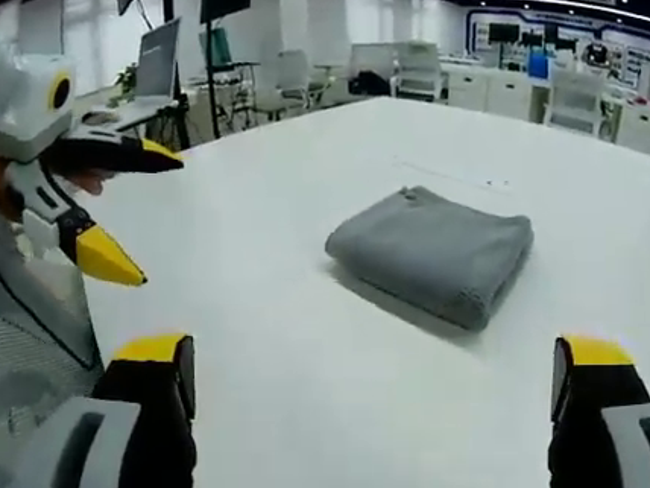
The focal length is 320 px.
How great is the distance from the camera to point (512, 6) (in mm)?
4359

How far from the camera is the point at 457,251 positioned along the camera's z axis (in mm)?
287

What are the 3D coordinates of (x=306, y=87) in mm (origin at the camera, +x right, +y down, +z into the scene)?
(-252, -1778, 3387)

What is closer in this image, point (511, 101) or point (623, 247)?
point (623, 247)

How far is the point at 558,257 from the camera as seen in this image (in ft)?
1.034

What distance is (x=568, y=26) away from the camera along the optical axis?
3838 mm

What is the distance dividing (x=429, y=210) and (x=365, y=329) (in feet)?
0.563

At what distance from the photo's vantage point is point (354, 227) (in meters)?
0.346

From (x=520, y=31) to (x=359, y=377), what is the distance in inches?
249.21

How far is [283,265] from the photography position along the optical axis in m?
0.365

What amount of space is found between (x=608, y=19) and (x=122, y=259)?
7519 mm

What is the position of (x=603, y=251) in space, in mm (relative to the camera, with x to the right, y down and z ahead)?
(358, 24, 304)

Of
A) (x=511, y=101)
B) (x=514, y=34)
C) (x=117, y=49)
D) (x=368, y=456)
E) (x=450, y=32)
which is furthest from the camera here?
(x=450, y=32)

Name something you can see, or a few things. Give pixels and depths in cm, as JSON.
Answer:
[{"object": "towel", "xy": [432, 251], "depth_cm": 29.3}]

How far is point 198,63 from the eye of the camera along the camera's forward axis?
3.960 meters

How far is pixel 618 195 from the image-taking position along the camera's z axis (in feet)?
1.348

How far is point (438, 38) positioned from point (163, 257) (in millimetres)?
6880

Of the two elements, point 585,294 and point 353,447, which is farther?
point 585,294
